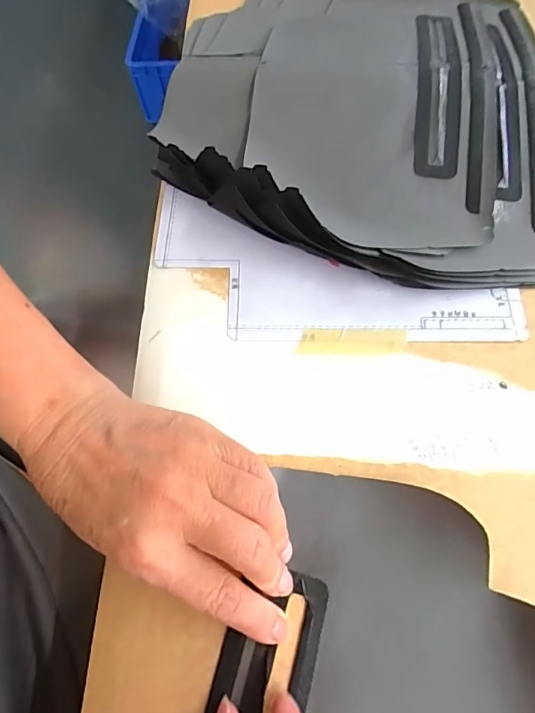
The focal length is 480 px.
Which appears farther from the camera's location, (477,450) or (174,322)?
(174,322)

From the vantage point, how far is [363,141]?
0.33m

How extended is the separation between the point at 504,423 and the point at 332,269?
142mm

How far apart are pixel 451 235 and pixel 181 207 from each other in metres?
0.19

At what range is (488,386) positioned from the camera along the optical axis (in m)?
0.30

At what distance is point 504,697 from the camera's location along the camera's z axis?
0.24 m

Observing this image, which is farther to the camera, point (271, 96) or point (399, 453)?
point (271, 96)

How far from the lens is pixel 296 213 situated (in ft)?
1.02

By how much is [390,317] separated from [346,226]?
0.218ft

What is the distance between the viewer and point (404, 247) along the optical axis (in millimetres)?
319

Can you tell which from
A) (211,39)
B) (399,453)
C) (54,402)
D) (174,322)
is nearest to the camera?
(54,402)

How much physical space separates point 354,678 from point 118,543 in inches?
5.24

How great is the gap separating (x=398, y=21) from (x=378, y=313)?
0.869ft

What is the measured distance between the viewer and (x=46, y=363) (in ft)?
0.80

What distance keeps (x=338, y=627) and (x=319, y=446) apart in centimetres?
9.0

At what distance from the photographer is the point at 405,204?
1.066ft

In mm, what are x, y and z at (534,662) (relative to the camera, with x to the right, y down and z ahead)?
(126, 144, 243)

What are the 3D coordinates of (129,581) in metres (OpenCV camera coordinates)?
(-0.071, 0.115, 0.257)

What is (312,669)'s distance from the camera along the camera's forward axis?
24.5 centimetres

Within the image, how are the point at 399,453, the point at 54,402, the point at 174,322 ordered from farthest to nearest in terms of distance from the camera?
1. the point at 174,322
2. the point at 399,453
3. the point at 54,402

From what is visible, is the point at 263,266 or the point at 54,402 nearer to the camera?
the point at 54,402

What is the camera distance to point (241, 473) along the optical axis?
0.23 meters

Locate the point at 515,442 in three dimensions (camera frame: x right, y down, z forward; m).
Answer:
(0.142, 0.048, 0.286)
